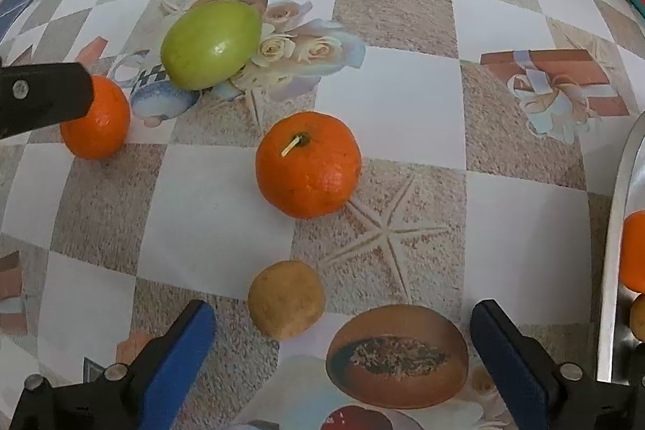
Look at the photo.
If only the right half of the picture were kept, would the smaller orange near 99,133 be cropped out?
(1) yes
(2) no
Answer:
(1) yes
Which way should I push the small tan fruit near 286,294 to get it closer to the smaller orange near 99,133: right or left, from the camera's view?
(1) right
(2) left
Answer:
(2) left
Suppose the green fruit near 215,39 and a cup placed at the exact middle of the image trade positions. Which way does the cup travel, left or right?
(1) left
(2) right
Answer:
(1) left
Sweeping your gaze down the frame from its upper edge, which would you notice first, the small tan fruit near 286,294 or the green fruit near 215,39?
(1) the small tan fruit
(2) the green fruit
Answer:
(2) the green fruit
